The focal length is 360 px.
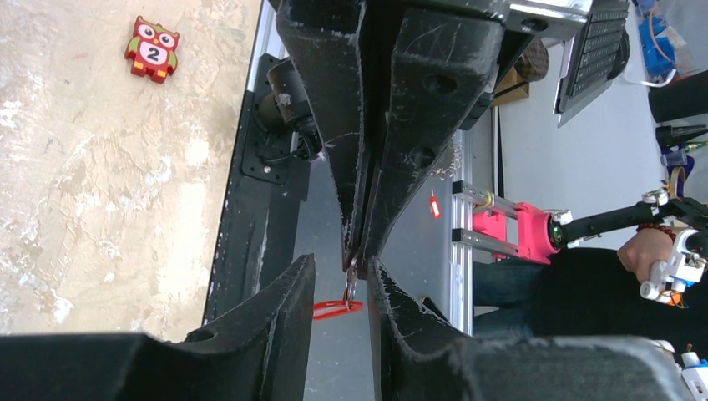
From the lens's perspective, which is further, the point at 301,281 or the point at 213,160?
the point at 213,160

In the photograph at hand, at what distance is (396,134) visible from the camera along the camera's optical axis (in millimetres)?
109

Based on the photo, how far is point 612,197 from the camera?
208.2 cm

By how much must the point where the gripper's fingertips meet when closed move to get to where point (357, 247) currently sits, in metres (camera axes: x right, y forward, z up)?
(0.007, 0.004, 0.006)

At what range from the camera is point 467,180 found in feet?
2.922

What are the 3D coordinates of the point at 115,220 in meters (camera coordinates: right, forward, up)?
(-0.276, 0.402, -0.019)

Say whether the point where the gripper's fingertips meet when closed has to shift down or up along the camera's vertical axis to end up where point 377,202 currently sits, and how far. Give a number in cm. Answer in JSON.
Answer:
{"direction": "up", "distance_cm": 2.5}

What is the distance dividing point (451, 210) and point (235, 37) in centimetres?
55.8

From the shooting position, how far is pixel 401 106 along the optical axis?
97mm

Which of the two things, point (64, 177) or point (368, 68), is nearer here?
point (368, 68)

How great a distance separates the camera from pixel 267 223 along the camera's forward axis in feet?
1.696

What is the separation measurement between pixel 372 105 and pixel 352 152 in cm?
1.9

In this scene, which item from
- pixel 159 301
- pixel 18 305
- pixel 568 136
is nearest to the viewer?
pixel 18 305

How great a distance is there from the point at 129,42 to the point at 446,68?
489mm

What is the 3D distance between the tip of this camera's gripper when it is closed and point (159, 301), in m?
0.364

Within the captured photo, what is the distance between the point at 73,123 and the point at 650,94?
272.6 centimetres

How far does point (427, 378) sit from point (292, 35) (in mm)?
77

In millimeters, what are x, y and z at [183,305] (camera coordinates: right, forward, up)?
(-215, 435, -124)

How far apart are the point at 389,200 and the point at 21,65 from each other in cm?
45.6

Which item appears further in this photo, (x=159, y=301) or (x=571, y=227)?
(x=571, y=227)

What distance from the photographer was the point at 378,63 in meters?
0.097

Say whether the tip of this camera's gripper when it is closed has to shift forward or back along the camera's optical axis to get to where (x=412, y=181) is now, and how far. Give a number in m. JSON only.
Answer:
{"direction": "back", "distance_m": 0.026}

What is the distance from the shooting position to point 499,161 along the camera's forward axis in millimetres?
2734

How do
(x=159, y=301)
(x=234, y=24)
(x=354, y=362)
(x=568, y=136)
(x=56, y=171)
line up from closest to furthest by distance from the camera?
(x=56, y=171) < (x=159, y=301) < (x=234, y=24) < (x=354, y=362) < (x=568, y=136)

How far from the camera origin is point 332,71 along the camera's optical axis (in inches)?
3.67

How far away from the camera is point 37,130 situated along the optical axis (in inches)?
14.52

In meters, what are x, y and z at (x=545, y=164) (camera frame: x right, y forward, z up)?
(1.268, 2.431, 0.263)
